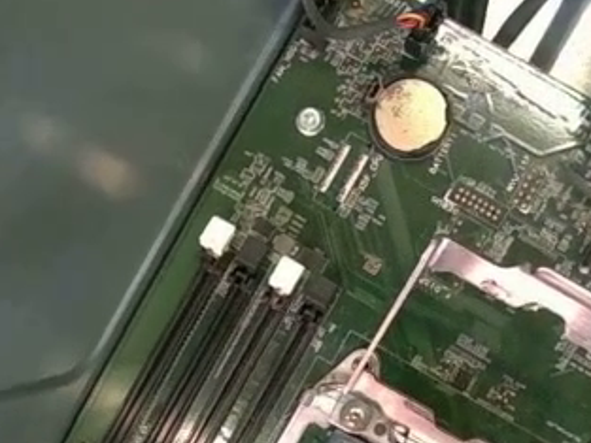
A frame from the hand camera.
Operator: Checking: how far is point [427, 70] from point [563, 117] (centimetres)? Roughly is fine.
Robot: 4 centimeters
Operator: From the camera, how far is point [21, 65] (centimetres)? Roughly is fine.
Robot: 11 centimeters
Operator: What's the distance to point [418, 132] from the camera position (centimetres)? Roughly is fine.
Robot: 20 centimeters
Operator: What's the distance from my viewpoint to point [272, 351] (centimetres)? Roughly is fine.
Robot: 21 centimeters
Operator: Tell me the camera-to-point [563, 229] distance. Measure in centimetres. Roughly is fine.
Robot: 20 centimeters
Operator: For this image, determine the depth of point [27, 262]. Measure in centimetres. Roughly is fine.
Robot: 14 centimeters
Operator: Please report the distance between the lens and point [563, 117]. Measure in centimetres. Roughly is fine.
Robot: 21 centimeters
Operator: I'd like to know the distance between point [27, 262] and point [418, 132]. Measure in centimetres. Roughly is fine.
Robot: 11 centimeters
